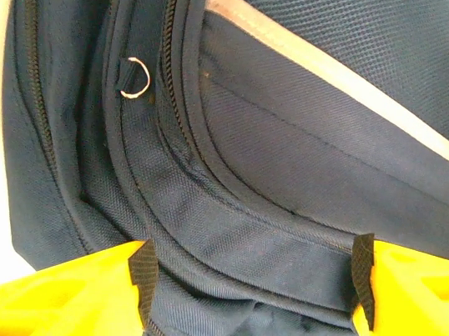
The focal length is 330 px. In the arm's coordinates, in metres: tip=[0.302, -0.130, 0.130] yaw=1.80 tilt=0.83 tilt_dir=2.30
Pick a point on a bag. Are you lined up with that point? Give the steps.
Bag: pixel (315, 44)
Where the gripper would land if lowered straight down: (188, 226)
Gap right in the image ≈ 0.042 m
Gap up in the image ≈ 0.065 m
Image right, in the arm's axes = (cos(yaw), sin(yaw)) = (cos(1.80), sin(1.80)) = (-0.227, 0.974)
Image up, in the arm's axes = (-sin(yaw), cos(yaw)) = (-0.974, -0.227)
Move = gap right × image right + gap up × image up = 0.042 × (-0.227, 0.974) + 0.065 × (-0.974, -0.227) = (-0.073, 0.026) m
New position = tip + move = (0.302, -0.130) + (-0.073, 0.026) = (0.229, -0.104) m
Length of the move = √((-0.073)² + 0.026²) = 0.077 m
Lined up (within 0.02 m)? 0.077 ≥ 0.02, so no
